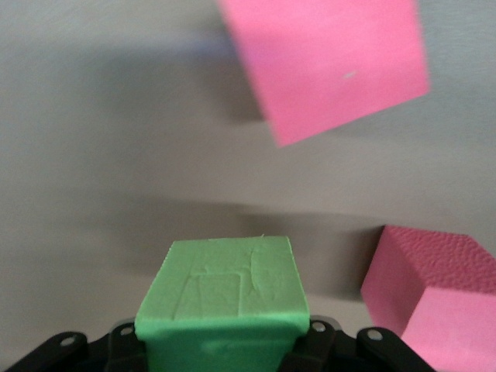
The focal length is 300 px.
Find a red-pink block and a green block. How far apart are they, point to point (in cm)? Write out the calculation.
Red-pink block: at (429, 286), depth ≈ 14.8 cm
Green block: at (225, 308), depth ≈ 10.3 cm
Difference in the image plane ≈ 9.9 cm
Depth difference = 14.8 - 10.3 = 4.5 cm
Straight-line distance = √(difference in the image plane² + depth difference²) = √(9.9² + 4.5²) = 10.9 cm
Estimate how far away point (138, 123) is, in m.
0.182
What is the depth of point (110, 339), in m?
0.106
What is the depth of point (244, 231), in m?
0.208
